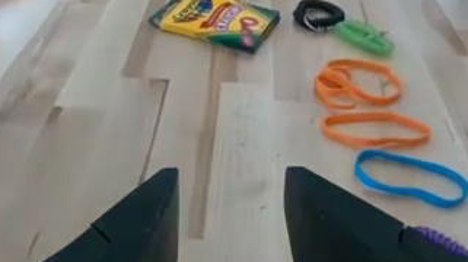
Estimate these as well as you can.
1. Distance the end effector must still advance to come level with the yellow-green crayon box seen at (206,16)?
14.5in
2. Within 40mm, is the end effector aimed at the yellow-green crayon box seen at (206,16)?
yes
